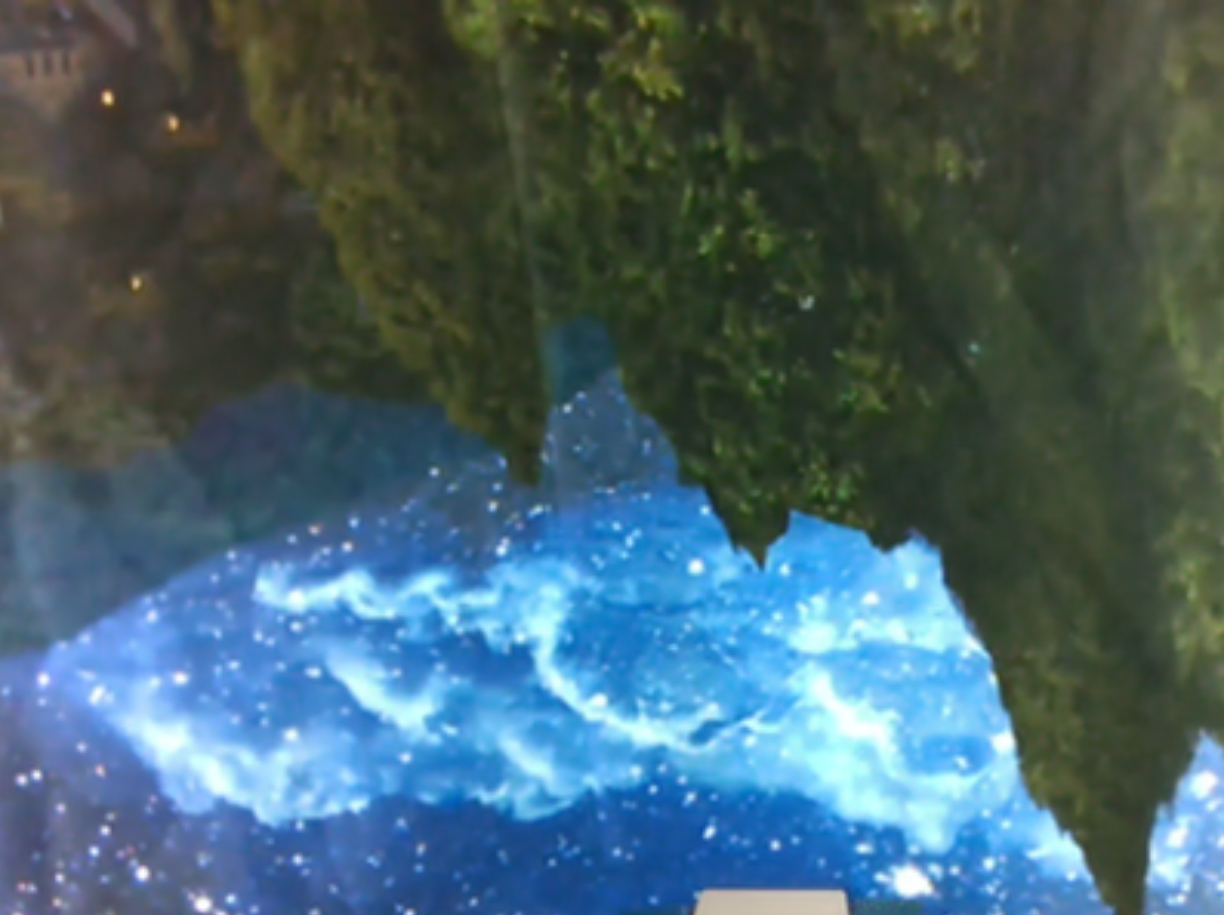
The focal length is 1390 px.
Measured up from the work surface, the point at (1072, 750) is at 0 mm.
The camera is 283 mm above the work surface.
